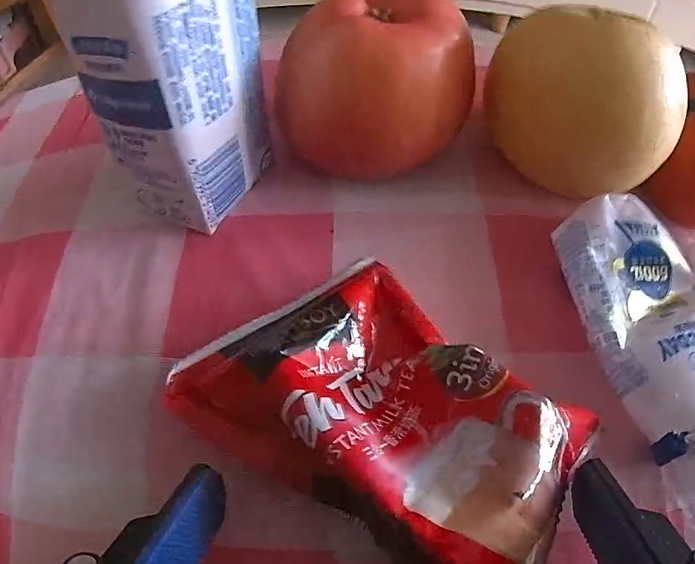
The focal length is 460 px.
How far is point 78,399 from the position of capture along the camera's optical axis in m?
0.130

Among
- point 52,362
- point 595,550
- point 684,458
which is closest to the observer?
point 595,550

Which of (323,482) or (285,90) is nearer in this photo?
(323,482)

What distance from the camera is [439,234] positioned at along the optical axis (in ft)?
0.527

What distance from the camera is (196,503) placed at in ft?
0.307

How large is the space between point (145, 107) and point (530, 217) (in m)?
0.138

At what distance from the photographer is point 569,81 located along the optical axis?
12.5 cm

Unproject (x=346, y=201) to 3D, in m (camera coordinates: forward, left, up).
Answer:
(0.169, 0.001, 0.030)

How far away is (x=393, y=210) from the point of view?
0.547ft

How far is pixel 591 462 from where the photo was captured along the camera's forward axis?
0.094 m

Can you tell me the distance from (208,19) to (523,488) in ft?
0.454

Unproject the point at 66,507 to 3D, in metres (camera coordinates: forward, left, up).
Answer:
(0.111, 0.091, -0.065)

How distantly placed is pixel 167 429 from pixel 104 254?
3.03 inches

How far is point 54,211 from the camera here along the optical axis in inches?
6.95

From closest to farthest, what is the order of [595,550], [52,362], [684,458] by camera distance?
1. [595,550]
2. [684,458]
3. [52,362]

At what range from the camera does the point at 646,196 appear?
0.169 meters

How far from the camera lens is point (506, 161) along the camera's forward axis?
7.09 inches

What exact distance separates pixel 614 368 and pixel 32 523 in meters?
0.191

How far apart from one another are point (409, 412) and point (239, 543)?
0.196 feet

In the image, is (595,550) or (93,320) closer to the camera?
(595,550)

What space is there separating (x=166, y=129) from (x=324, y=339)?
76 mm

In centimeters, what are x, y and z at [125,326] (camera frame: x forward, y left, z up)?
(14.4, 7.6, -1.3)
